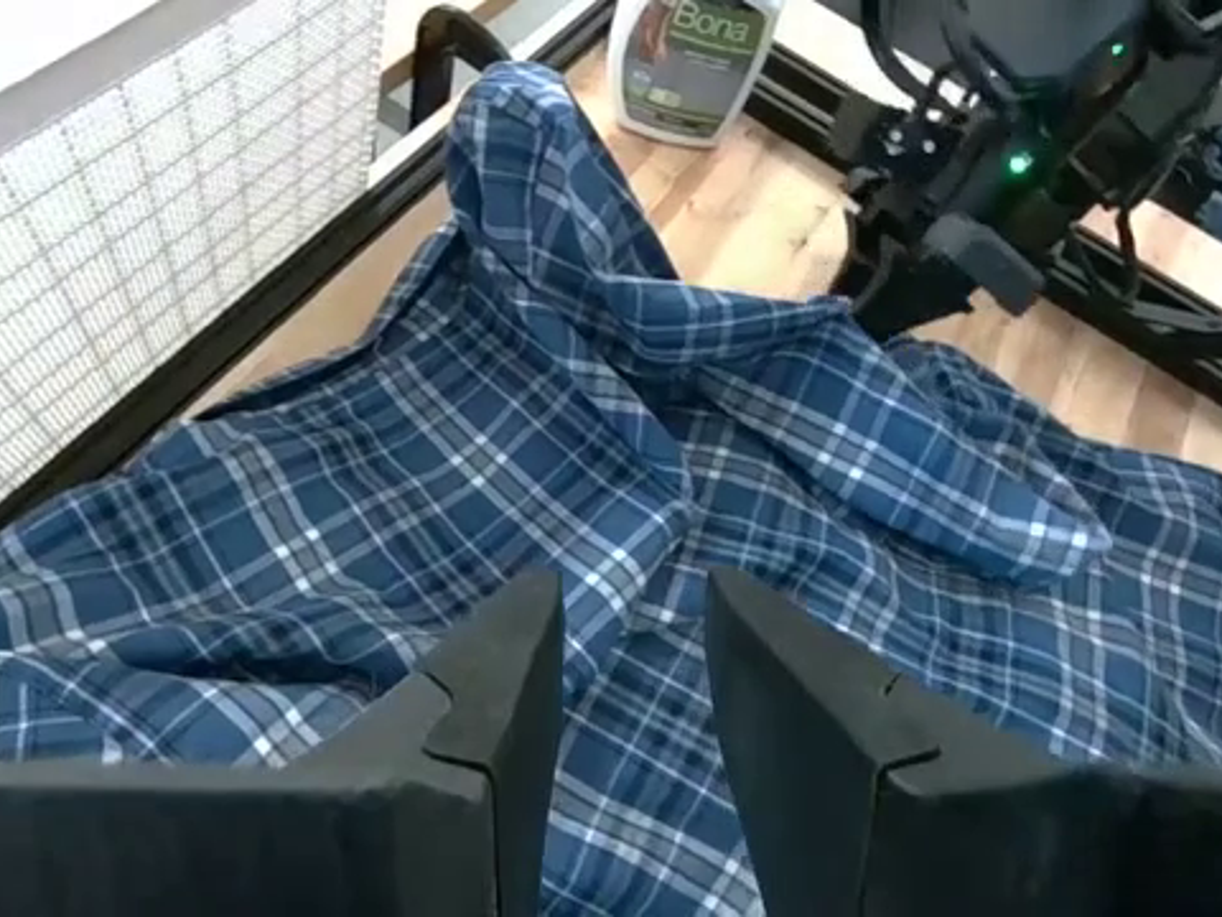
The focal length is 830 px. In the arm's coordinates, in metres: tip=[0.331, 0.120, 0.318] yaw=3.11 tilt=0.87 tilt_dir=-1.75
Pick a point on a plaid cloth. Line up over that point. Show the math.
Plaid cloth: pixel (609, 424)
Going straight down, the gripper lands at: (488, 825)
Gap right in the image: about 0.053 m
Gap up in the image: about 0.187 m
Image right, in the arm's axes = (cos(yaw), sin(yaw)) = (cos(3.11), sin(3.11)) = (-1.000, 0.032)
Image up, in the arm's axes = (-sin(yaw), cos(yaw)) = (-0.032, -1.000)
Move = gap right * image right + gap up * image up = 0.053 * (-1.000, 0.032) + 0.187 * (-0.032, -1.000) = (-0.059, -0.185) m
Goal = tip + move = (0.331, 0.120) + (-0.059, -0.185) = (0.272, -0.065) m
Length of the move = sqrt((-0.059)^2 + (-0.185)^2) = 0.194 m
Lined up before the move (within 0.02 m)? 0.194 >= 0.02, so no
